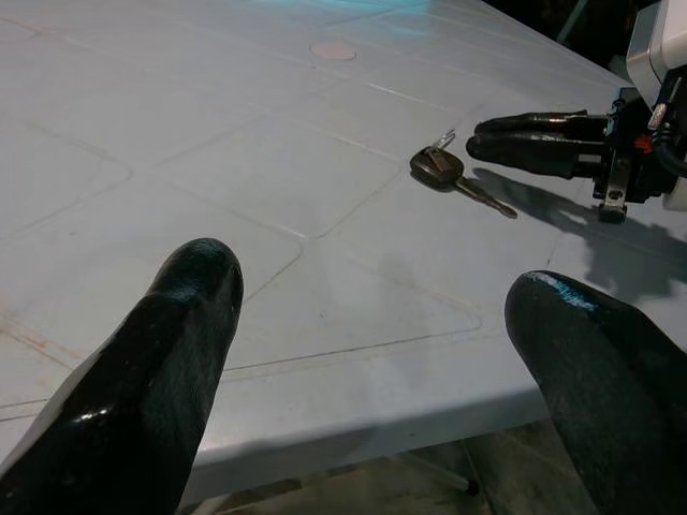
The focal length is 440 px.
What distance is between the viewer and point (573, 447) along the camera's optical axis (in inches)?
3.07

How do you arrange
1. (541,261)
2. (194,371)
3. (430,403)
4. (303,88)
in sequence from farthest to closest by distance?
1. (303,88)
2. (541,261)
3. (430,403)
4. (194,371)

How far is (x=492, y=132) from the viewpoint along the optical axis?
275mm

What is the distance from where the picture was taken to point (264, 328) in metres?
0.184

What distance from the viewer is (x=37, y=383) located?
152 mm

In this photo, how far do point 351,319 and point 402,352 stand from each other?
0.027 meters

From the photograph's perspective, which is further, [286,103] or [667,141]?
[286,103]

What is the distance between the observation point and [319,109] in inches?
13.46

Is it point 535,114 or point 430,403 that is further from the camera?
point 535,114

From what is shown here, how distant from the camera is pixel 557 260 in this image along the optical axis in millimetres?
250

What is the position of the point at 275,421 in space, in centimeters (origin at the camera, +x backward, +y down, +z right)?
(-15.6, 5.7, -2.6)

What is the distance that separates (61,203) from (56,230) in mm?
21

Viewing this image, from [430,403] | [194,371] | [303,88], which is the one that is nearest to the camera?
[194,371]

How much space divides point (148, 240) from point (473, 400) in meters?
0.166

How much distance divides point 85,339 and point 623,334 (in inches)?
6.98

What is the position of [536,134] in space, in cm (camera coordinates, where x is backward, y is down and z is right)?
(-25.7, -7.7, 11.3)

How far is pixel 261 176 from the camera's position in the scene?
264 mm

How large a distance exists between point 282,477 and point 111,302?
101 millimetres

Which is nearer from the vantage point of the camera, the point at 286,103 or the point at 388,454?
the point at 388,454

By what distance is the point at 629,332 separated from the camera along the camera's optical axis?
69 mm

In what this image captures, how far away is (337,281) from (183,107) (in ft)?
0.637

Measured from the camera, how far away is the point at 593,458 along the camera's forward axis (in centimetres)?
7.3

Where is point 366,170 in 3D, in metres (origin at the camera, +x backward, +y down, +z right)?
(-0.288, -0.062, 0.012)
